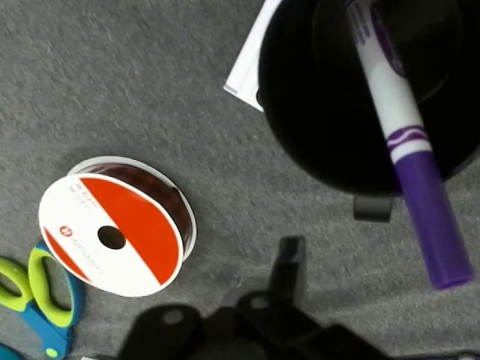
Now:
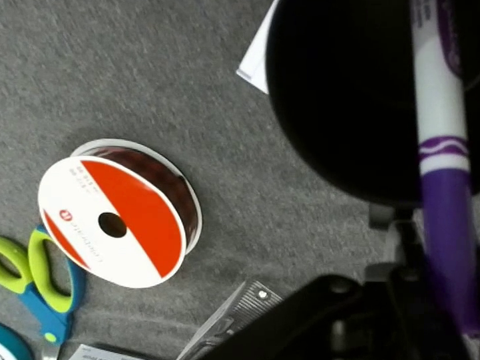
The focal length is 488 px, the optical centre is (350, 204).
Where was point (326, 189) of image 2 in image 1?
[312, 191]
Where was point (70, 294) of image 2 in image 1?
[70, 308]
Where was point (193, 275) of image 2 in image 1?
[190, 282]
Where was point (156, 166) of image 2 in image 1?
[151, 179]
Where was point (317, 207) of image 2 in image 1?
[305, 208]
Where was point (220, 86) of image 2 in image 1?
[208, 101]
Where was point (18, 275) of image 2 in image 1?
[18, 294]
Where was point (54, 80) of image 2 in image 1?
[50, 104]
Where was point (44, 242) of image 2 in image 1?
[43, 259]
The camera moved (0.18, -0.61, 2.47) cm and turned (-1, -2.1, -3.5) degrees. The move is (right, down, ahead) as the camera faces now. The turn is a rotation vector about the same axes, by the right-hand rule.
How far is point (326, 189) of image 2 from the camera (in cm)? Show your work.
Same point in image 1: (312, 191)
Lens distortion: small
Without the rotation = (312, 191) rotated by (1, 2.1, 3.5) degrees = (331, 181)
Parallax in y = 181 - 189 = -8 px, too small to triangulate
Estimated depth ≈ 30.7 cm
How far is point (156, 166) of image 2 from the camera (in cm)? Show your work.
Same point in image 1: (151, 179)
Lens distortion: small
Without the rotation = (151, 179) rotated by (1, 2.1, 3.5) degrees = (173, 159)
Parallax in x = 173 - 156 = 17 px
Pixels from centre = 173 - 350 = -177 px
Depth = (focal length * move right - pixels from centre * move ahead) / parallax = (488 * 0.18 - (-177) * 2.47) / 17 = (87.84 - (-437.19)) / 17 = 525.03 / 17 = 30.9 cm
